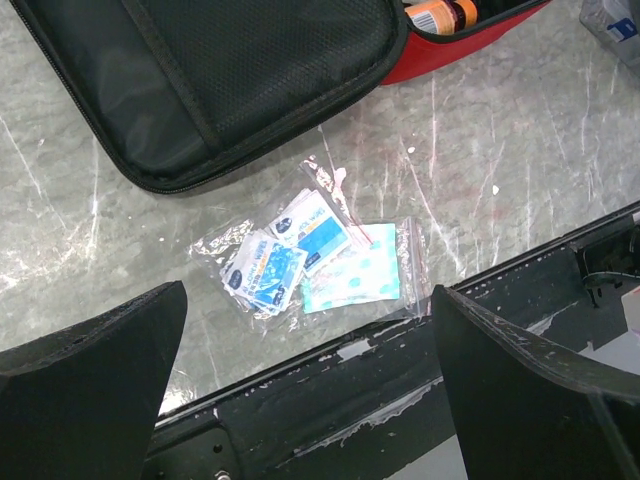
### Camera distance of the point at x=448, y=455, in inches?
roughly 15 in

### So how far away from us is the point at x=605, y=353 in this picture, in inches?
roughly 19 in

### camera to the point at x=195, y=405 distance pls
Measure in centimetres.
roughly 31 cm

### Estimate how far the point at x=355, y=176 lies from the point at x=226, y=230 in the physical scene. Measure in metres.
roughly 0.12 m

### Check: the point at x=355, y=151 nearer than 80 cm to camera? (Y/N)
Y

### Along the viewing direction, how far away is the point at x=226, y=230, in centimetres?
roughly 33 cm

